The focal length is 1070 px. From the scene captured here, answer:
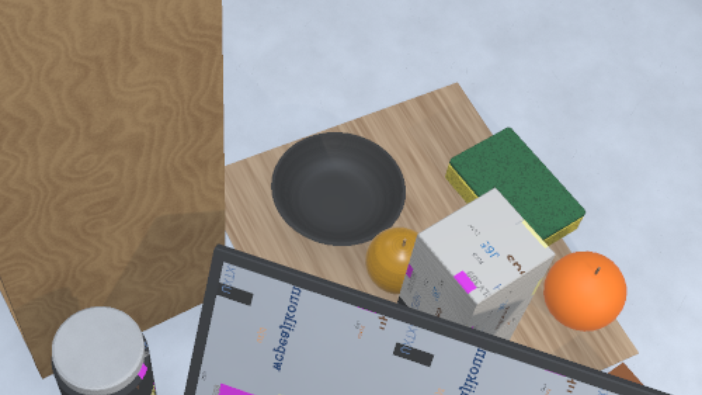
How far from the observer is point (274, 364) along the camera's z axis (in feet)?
2.581

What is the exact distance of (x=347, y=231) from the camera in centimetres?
98.7

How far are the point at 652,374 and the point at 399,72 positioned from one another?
387 millimetres

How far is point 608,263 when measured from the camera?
92.9cm

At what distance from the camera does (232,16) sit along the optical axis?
112.0 centimetres

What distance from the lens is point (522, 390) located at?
749 millimetres

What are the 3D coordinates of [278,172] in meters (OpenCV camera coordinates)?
(-0.067, -0.023, 0.992)

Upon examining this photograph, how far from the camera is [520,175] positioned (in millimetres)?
1007

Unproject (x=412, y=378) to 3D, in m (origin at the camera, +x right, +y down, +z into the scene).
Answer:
(0.044, 0.130, 0.765)

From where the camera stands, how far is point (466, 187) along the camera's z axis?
1005 mm

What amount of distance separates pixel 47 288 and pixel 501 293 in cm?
33.4

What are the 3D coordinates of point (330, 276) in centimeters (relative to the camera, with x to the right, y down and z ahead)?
(-1.8, 7.1, 96.5)

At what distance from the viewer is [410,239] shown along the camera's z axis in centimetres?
93.0

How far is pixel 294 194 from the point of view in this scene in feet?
3.282
